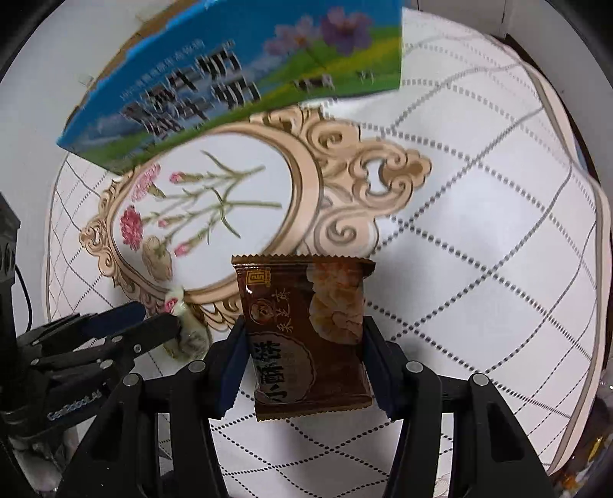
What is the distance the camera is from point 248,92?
0.499ft

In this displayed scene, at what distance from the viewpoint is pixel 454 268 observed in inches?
4.87

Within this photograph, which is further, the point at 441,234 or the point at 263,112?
the point at 263,112

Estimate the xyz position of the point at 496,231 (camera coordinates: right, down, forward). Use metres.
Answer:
(0.120, -0.018, 0.112)

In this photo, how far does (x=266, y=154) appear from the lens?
0.17 metres

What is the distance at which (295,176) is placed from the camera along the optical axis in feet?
0.53

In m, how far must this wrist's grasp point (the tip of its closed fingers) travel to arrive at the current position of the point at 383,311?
0.05

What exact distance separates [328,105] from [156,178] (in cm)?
18.3

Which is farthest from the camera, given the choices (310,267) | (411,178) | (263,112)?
(263,112)

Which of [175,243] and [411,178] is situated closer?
[411,178]

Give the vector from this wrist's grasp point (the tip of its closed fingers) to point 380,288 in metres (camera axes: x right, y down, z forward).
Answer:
(0.046, -0.019, 0.012)

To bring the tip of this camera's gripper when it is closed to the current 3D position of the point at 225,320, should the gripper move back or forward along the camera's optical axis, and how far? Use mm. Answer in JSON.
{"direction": "forward", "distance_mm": 45}

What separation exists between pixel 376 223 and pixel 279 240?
6.6 centimetres

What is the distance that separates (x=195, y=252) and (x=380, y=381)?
168 mm

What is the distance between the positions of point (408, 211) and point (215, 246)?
0.472 ft

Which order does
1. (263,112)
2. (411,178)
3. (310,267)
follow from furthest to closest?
(263,112) > (411,178) > (310,267)

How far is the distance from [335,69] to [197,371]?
0.655 feet

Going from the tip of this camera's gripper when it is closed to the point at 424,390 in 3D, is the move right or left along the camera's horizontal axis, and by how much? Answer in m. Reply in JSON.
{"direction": "right", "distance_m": 0.037}

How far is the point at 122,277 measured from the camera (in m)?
0.21

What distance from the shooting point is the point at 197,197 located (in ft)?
0.60

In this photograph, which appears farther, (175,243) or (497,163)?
(175,243)

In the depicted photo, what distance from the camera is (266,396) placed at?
0.321 ft

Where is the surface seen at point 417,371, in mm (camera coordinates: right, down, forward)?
(39, 39, 69)

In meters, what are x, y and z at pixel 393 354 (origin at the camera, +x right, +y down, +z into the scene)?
(0.035, 0.038, 0.083)

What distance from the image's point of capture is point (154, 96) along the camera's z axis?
0.423ft

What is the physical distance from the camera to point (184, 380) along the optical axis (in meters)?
0.07

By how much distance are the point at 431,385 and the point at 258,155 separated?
184 millimetres
